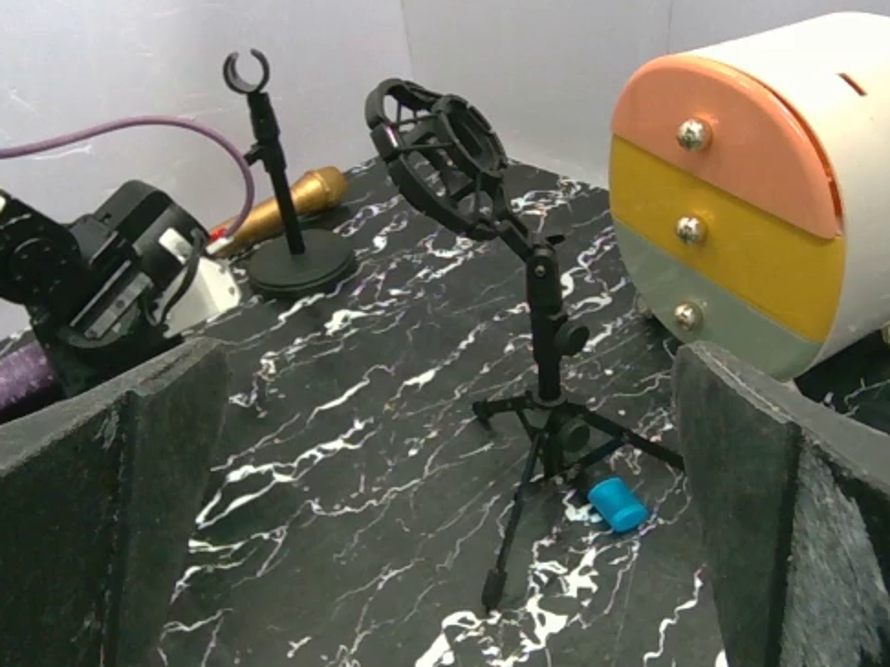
Q1. What is the distance between the camera and the black mic tripod at column 440, row 149 in millimetres?
A1. 400 millimetres

Q2. How far do I need to slide sideways to line up with the black mic tripod at column 440, row 149 in millimetres?
A2. left 13 millimetres

Q3. The small black tripod at column 559, row 336: how far in front of the fingers, along the direction the hand points in millimetres?
A3. 183 millimetres

Q4. Operator check: the small black tripod at column 559, row 336 left or right of TCP?
A4. right

